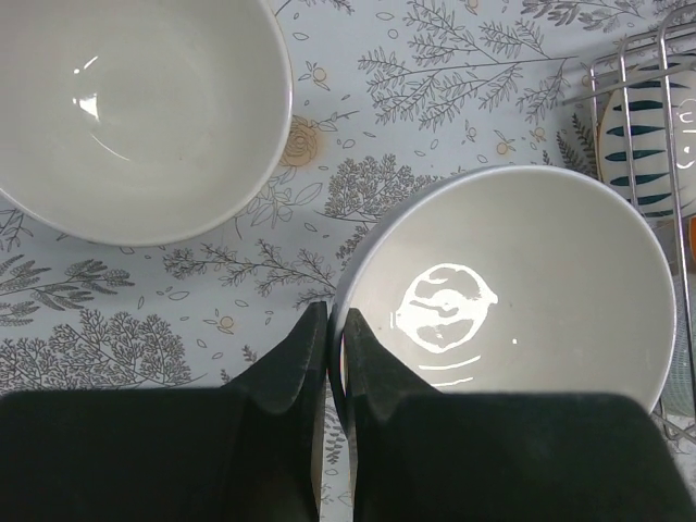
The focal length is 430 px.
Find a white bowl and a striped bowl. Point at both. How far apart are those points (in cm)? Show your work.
White bowl: pixel (513, 277), depth ≈ 17.9 cm
Striped bowl: pixel (646, 106), depth ≈ 25.6 cm
Gap across the image ≈ 15.3 cm
Depth gap = 25.6 - 17.9 = 7.7 cm
Straight-line distance = sqrt(gap across the image^2 + depth gap^2) = sqrt(15.3^2 + 7.7^2) = 17.1 cm
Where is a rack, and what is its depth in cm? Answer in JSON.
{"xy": [605, 71], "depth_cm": 31.3}
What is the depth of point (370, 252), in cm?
12.6
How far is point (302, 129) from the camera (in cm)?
25.4
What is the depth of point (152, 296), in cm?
24.2
